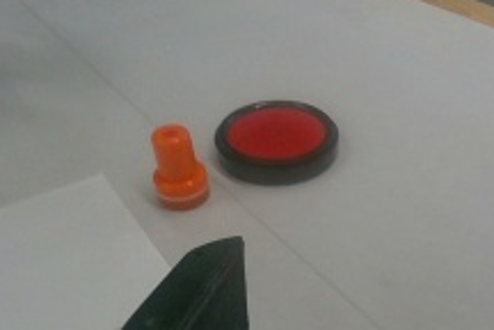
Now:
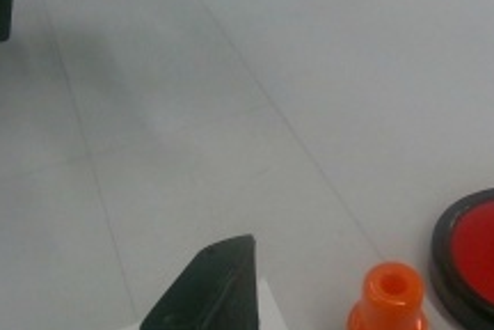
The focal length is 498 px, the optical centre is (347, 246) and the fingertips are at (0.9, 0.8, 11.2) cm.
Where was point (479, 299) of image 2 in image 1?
[245, 156]
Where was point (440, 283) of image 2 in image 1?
[221, 155]
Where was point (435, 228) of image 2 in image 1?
[218, 127]
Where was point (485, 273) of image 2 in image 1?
[249, 144]
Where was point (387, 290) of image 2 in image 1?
[165, 136]
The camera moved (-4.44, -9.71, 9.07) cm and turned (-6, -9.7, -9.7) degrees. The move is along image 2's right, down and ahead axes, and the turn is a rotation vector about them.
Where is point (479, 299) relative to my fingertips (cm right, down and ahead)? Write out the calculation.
Match in image 1: (245, 156)
Lens distortion: small
With the camera's turn undone = (245, 156) rotated by (6, 9.7, 9.7) degrees = (350, 94)
Disparity in y = 94 - 299 = -205 px
Pixels from centre = 94 - 246 = -152 px
Depth = (focal length · move down - pixels from centre · move ahead) / disparity = (498 · (-9.71) - (-152) · 9.07) / (-205) = (-4835.58 - (-1378.64)) / (-205) = -3456.94 / (-205) = 16.9 cm
Right of the camera = (x - centre x) · depth / focal length = (479 - 347) · 16.9 / 498 = 4.5 cm
Down from the camera = (y - centre y) · depth / focal length = (299 - 246) · 16.9 / 498 = 1.8 cm
From the fingertips = (right, down, depth) - fingertips = (4.5, 1.8, 16.9) - (0.9, 0.8, 11.2) = (3.6, 1.0, 5.7) cm
Would closing now pinch that exact spot? no
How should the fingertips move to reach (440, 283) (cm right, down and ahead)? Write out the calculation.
Match in image 1: (221, 155)
Lens distortion: small
With the camera's turn undone = (221, 155) rotated by (6, 9.7, 9.7) degrees = (327, 90)
Disparity in y = 90 - 283 = -193 px
Pixels from centre = 90 - 246 = -156 px
Depth = (focal length · move down - pixels from centre · move ahead) / disparity = (498 · (-9.71) - (-156) · 9.07) / (-193) = (-4835.58 - (-1414.92)) / (-193) = -3420.66 / (-193) = 17.7 cm
Right of the camera = (x - centre x) · depth / focal length = (440 - 347) · 17.7 / 498 = 3.3 cm
Down from the camera = (y - centre y) · depth / focal length = (283 - 246) · 17.7 / 498 = 1.3 cm
From the fingertips = (right, down, depth) - fingertips = (3.3, 1.3, 17.7) - (0.9, 0.8, 11.2) = (2.4, 0.5, 6.5) cm
Would closing now pinch that exact spot? no
